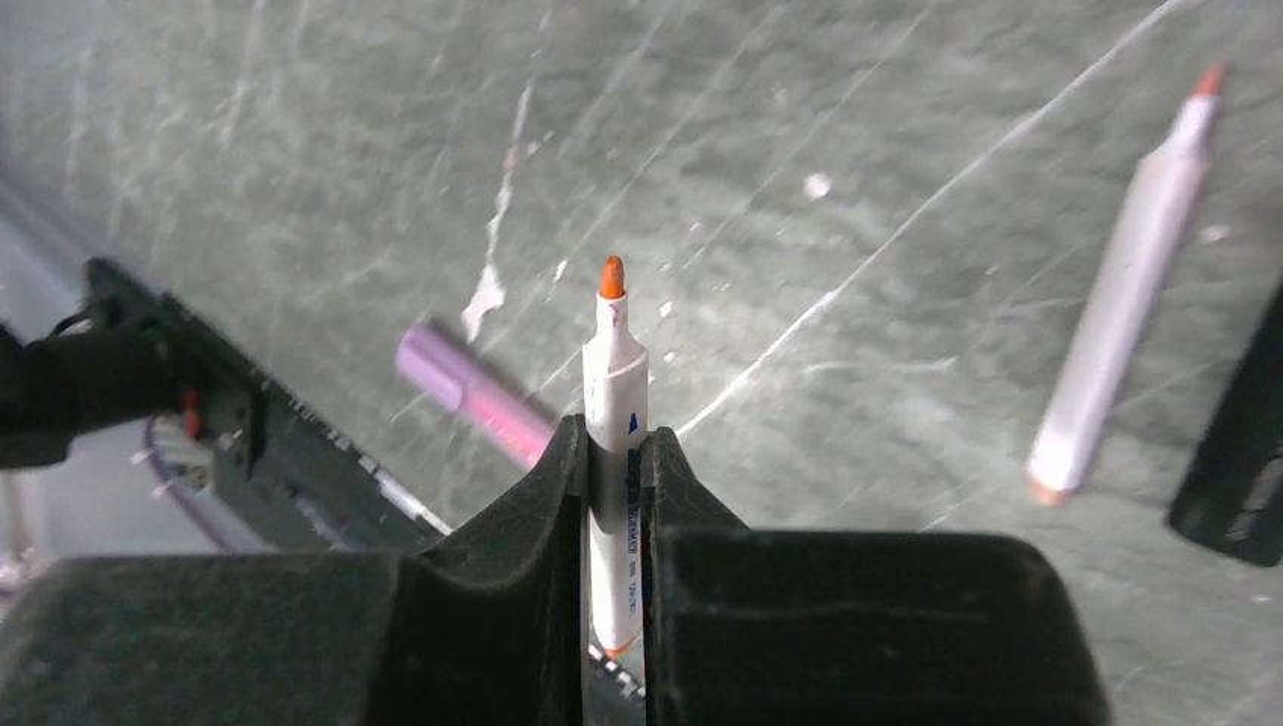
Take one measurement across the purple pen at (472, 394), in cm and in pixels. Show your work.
Actual span ≈ 2.1 cm
Endpoints: (457, 413), (488, 376)
Span in pixels = √((488 - 457)² + (413 - 376)²) = 48 px
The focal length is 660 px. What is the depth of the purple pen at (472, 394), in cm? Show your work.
Distance = focal length × actual span / span in pixels = 660 × 2.1 / 48 = 28.9 cm
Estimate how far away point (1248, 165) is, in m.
0.149
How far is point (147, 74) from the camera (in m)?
0.377
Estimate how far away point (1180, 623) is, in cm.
17.9
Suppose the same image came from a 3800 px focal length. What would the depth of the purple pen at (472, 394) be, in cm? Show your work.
Distance = focal length × actual span / span in pixels = 3800 × 2.1 / 48 = 166.2 cm
